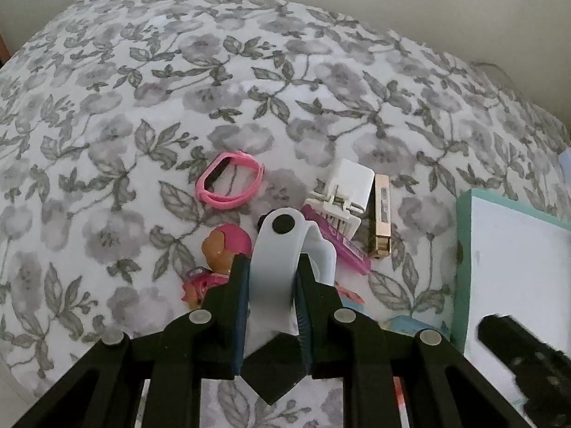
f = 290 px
How wide is the pink watch near (223, 203) where the fingers would close on it, in m? Digits only.
0.050
Depth reading at the floral bedspread near (64, 223), in m? Digits only.
0.243
